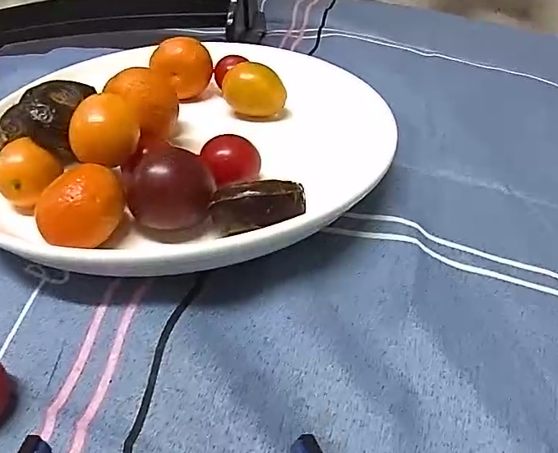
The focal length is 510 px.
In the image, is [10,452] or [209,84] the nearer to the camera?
[10,452]

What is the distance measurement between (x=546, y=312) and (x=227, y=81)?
225 mm

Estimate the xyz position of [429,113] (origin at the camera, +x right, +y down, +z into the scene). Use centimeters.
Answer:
(11.4, -8.6, 36.1)

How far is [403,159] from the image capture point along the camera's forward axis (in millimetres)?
306

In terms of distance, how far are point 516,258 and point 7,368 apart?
0.801ft

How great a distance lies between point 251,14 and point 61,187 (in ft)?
1.00

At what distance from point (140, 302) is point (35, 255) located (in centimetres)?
4.7

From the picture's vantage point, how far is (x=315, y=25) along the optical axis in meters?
0.52

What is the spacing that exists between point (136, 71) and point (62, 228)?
102 millimetres

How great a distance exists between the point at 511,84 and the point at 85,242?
40.0cm

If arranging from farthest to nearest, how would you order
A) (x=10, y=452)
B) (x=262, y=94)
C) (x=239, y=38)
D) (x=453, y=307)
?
(x=239, y=38), (x=262, y=94), (x=453, y=307), (x=10, y=452)

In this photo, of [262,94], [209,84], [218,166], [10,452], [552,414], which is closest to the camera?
[10,452]

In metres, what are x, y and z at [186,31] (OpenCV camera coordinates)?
(-0.088, -0.207, 0.500)

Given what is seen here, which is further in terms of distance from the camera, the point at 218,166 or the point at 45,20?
the point at 45,20

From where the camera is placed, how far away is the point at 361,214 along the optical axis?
257 mm

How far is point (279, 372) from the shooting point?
0.18 meters

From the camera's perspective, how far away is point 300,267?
8.90 inches

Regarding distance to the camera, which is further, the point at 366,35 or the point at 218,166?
the point at 366,35

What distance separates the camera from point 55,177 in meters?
0.24

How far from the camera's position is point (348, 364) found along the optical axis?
18.5cm

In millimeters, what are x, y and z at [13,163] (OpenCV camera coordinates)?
(-130, -36, 228)

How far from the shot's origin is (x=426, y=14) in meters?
0.58

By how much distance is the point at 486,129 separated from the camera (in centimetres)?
35.0
